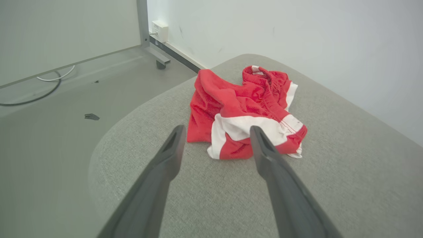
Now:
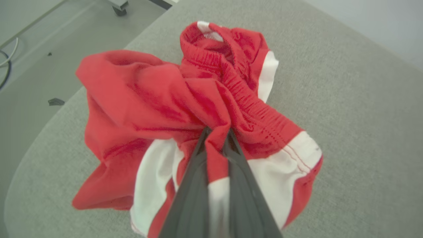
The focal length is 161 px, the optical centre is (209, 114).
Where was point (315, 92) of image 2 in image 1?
[314, 110]
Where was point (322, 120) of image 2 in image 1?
[321, 122]
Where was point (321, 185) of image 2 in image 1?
[327, 152]
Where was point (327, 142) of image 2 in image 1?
[326, 133]
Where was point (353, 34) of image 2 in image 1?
[333, 90]
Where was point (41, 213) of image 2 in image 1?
[150, 143]
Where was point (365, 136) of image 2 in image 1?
[348, 135]
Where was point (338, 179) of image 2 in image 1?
[336, 151]
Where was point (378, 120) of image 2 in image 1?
[355, 129]
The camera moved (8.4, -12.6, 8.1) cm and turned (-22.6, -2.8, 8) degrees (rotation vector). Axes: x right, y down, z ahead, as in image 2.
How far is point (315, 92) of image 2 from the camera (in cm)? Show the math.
In image 1: (314, 110)
Lens distortion: small
With the camera's turn undone = (314, 110) rotated by (22.6, 2.8, -8) degrees = (332, 22)
Parallax in y = 22 - 92 = -70 px
Pixels from centre = 22 - 114 = -92 px
Depth = (focal length * move down - pixels from centre * move ahead) / parallax = (161 * (-12.6) - (-92) * 8.1) / (-70) = (-2028.6 - (-745.2)) / (-70) = -1283.4 / (-70) = 18.3 cm
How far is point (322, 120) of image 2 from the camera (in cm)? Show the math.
In image 1: (321, 122)
Lens distortion: small
With the camera's turn undone = (321, 122) rotated by (22.6, 2.8, -8) degrees = (339, 36)
Parallax in y = 36 - 120 = -84 px
Pixels from centre = 36 - 114 = -78 px
Depth = (focal length * move down - pixels from centre * move ahead) / parallax = (161 * (-12.6) - (-78) * 8.1) / (-84) = (-2028.6 - (-631.8)) / (-84) = -1396.8 / (-84) = 16.6 cm
